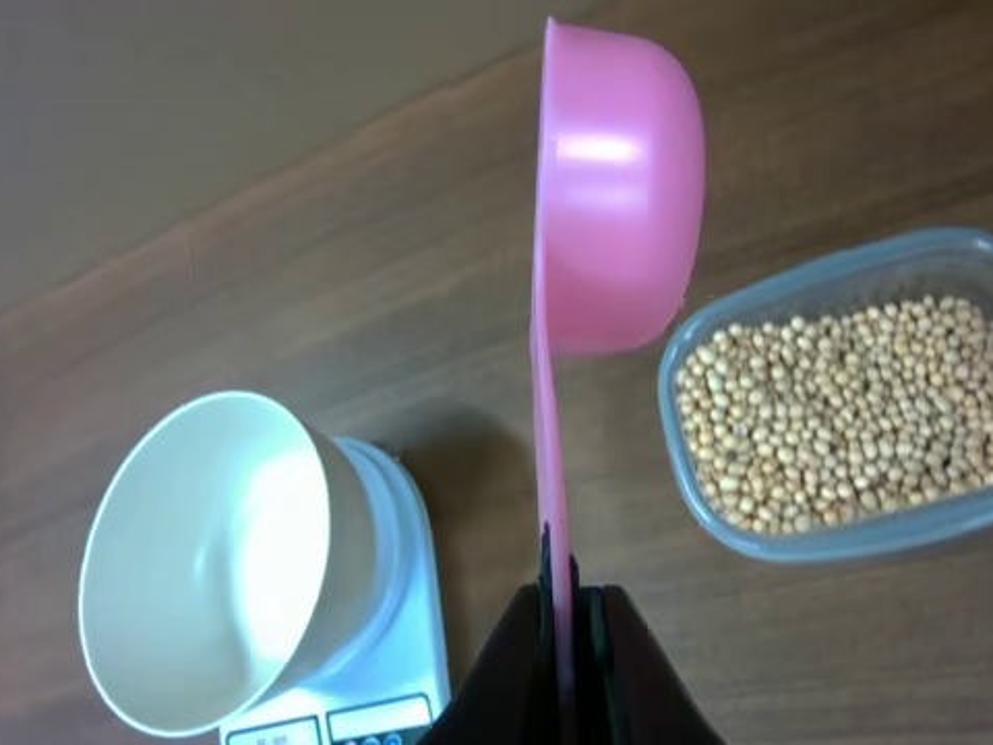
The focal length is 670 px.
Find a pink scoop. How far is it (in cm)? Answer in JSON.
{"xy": [619, 179], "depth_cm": 11.1}
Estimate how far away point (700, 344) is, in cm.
30.3
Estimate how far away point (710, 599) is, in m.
0.334
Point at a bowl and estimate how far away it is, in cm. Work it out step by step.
Pixel: (960, 261)
Edge pixels: (835, 253), (924, 543)
Apparent span = √((924 − 835)² + (543 − 253)²) = 303 px
Actual span ≈ 12.3 cm
Depth = focal length × actual span / apparent span = 670 × 12.3 / 303 = 27.2 cm
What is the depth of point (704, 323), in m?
0.301
